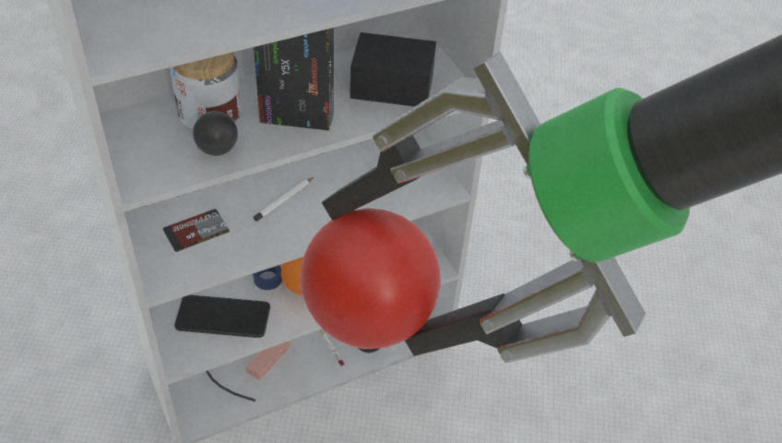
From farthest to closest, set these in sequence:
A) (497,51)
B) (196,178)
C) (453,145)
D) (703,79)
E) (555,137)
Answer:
(497,51), (196,178), (453,145), (555,137), (703,79)

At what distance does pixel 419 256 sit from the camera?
36.6 centimetres

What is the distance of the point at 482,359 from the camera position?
1.667 meters

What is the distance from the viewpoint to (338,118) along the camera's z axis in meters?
1.214

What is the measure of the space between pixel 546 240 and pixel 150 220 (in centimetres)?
88.0

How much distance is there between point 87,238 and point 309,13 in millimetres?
985

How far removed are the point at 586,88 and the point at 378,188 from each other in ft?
6.468

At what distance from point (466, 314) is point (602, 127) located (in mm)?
111

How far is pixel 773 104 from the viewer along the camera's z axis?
265 millimetres

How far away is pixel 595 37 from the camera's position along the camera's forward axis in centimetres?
239.4

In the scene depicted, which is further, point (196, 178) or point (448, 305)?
point (448, 305)

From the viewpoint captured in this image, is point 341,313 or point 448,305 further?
point 448,305

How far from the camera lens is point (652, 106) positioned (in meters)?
0.293

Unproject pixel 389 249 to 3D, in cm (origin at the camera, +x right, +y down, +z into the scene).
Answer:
(-0.1, 1.1, 36.0)

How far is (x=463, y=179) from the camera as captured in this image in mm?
1402

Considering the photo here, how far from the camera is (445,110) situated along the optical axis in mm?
329

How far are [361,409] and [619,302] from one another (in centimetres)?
129.6

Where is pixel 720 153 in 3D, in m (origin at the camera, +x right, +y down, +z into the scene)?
(0.103, -0.021, 0.277)

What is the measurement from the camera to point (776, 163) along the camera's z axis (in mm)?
275

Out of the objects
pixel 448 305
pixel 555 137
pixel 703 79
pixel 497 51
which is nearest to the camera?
pixel 703 79

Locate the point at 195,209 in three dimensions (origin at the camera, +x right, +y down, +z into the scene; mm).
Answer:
(-296, -19, 1352)

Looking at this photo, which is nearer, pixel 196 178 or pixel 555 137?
pixel 555 137

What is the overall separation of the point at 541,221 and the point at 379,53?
2.648ft
